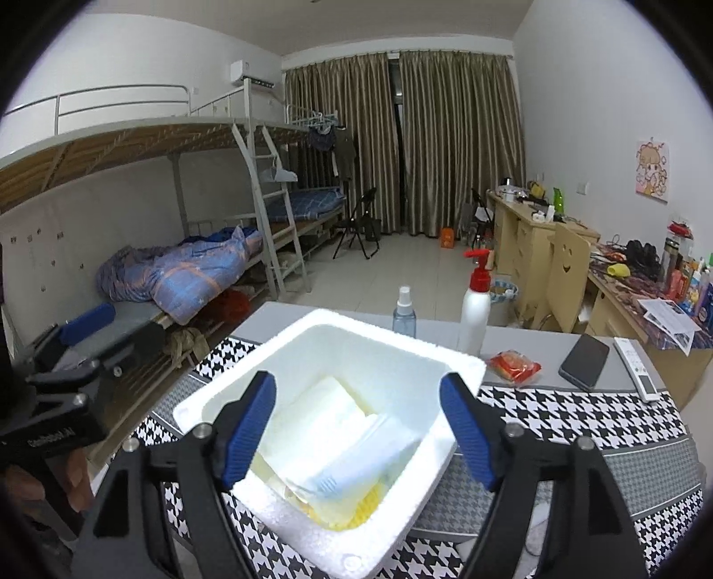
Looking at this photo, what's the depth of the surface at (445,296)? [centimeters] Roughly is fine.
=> 216
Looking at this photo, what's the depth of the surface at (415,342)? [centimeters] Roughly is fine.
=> 22
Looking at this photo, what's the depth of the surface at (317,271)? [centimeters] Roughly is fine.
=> 278
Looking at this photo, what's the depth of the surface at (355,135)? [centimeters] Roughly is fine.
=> 327
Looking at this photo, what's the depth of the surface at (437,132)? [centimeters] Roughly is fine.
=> 296
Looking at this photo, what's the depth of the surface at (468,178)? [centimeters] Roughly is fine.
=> 316
